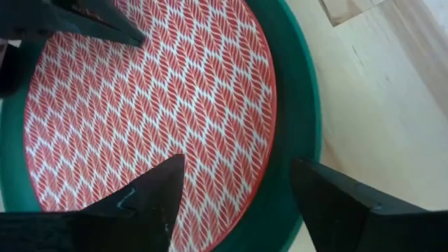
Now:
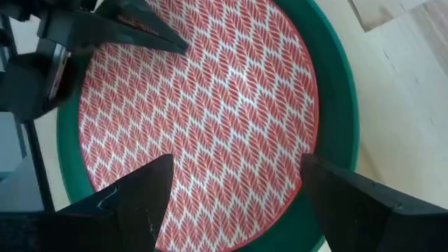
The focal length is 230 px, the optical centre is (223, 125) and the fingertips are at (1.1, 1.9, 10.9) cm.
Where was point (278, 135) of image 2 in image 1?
[235, 132]
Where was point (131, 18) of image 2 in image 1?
[86, 8]
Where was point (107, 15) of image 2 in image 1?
[54, 1]
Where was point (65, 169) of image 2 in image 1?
[5, 177]
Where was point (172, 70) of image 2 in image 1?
[128, 64]
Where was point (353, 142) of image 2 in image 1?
[315, 135]
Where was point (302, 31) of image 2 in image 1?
[260, 18]
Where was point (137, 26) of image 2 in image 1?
[90, 16]
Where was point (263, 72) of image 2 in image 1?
[221, 63]
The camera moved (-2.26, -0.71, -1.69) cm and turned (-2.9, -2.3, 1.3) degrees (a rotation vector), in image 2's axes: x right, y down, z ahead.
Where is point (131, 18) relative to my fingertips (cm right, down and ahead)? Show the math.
Match in image 1: (86, 8)
Lens distortion: small
Corrected for the turn = (86, 8) rotated by (2.9, 2.3, -1.3) degrees = (92, -1)
Disparity in x = 92 - 131 = -39 px
Pixels from centre = 92 - 223 = -131 px
Depth = (focal length × move right - pixels from centre × move ahead) / disparity = (230 × (-2.26) - (-131) × (-1.69)) / (-39) = (-519.8 - 221.39) / (-39) = -741.19 / (-39) = 19.0 cm
Right of the camera = (x - centre x) × depth / focal length = (131 - 223) × 19.0 / 230 = -7.6 cm
Down from the camera = (y - centre y) × depth / focal length = (18 - 125) × 19.0 / 230 = -8.8 cm
From the fingertips = (right, down, depth) - fingertips = (-7.6, -8.8, 19.0) - (1.1, 1.9, 10.9) = (-8.7, -10.7, 8.1) cm
Between the fingers? no
